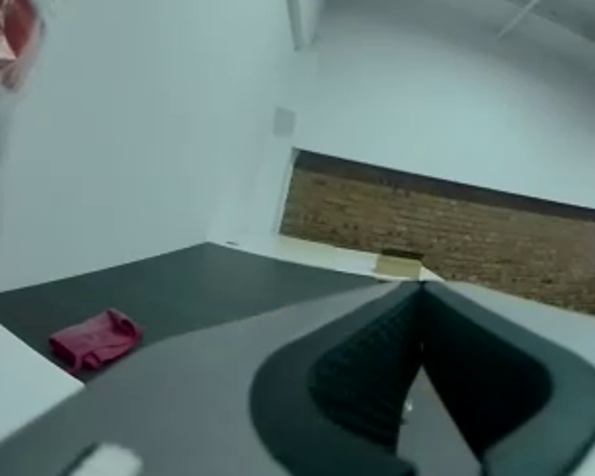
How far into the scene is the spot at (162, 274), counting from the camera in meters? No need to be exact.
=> Roughly 0.9 m
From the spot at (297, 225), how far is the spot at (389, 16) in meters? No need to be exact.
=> Roughly 1.9 m
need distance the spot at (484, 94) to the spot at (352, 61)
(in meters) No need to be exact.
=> Roughly 1.2 m
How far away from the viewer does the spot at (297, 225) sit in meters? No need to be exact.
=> Roughly 2.3 m
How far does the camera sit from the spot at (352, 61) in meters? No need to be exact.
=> Roughly 2.0 m
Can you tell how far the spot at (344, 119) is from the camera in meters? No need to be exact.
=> Roughly 2.1 m
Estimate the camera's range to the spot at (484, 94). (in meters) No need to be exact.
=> Roughly 1.9 m
